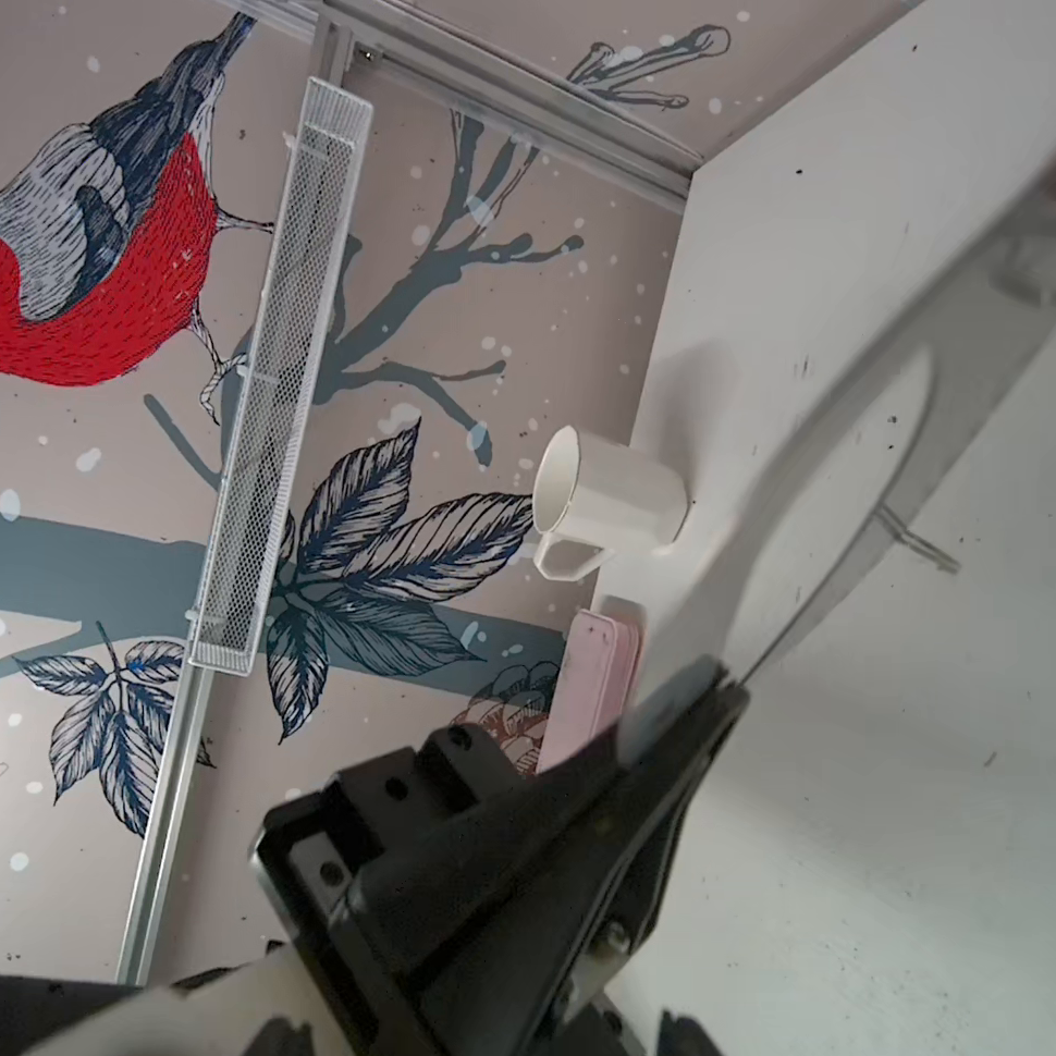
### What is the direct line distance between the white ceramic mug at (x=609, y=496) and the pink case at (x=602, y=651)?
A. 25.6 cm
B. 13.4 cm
B

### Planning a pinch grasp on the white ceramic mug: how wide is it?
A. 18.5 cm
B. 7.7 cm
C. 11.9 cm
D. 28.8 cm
C

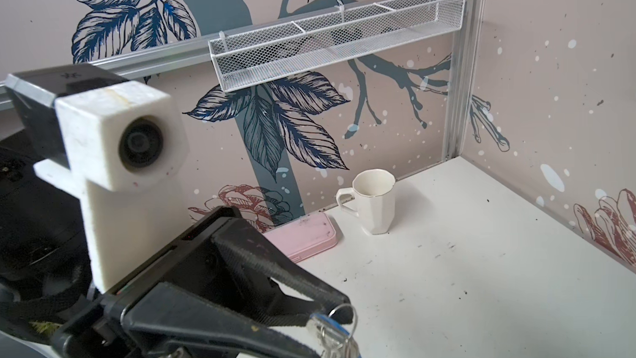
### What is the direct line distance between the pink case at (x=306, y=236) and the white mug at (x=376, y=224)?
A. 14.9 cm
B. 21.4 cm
A

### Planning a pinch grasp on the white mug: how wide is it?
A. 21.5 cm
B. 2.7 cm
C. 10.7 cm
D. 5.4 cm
C

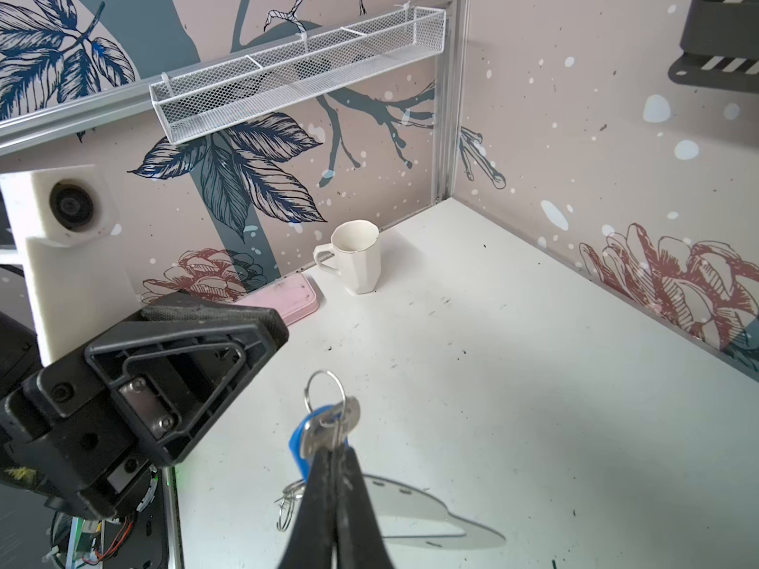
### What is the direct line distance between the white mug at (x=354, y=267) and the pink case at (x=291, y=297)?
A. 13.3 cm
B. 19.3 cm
A

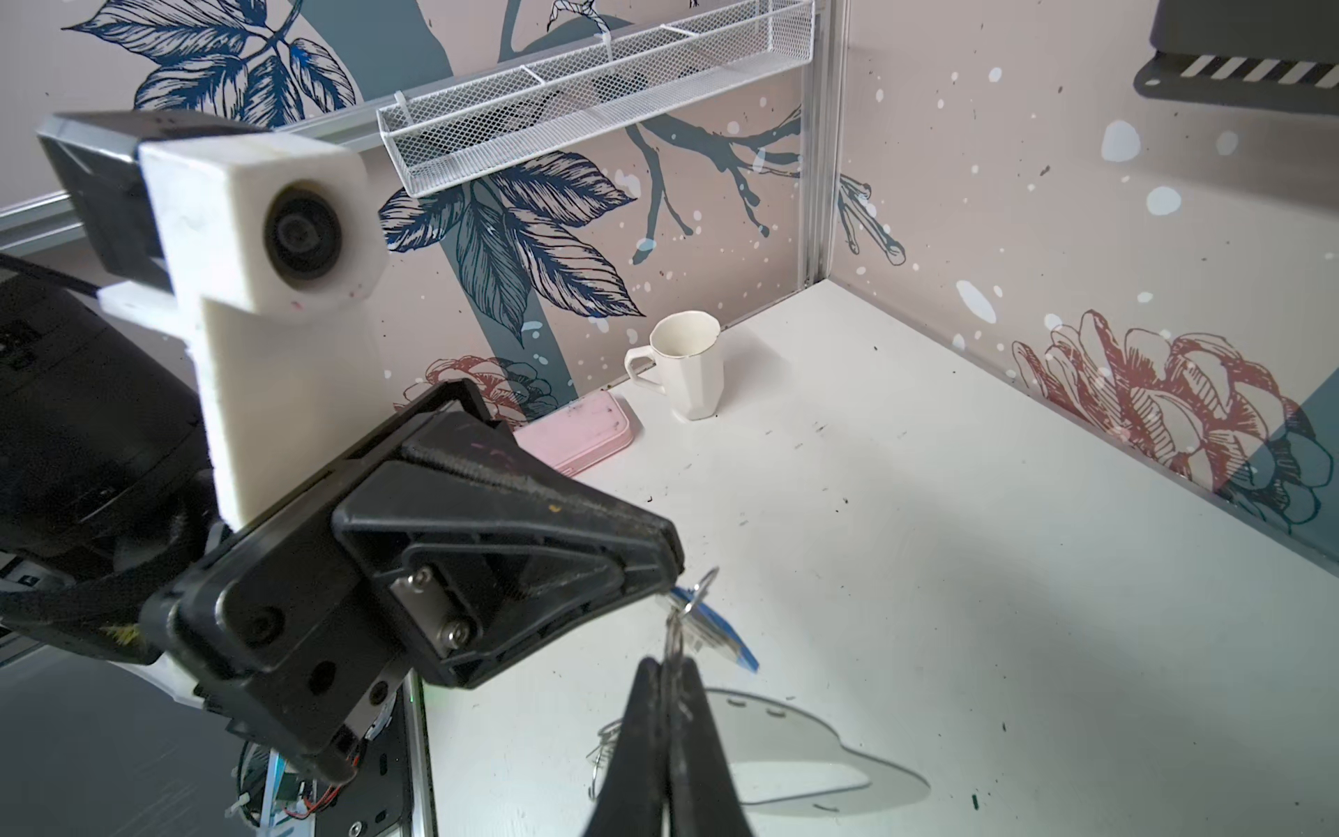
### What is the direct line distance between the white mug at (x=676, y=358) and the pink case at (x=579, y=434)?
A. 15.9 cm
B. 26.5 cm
A

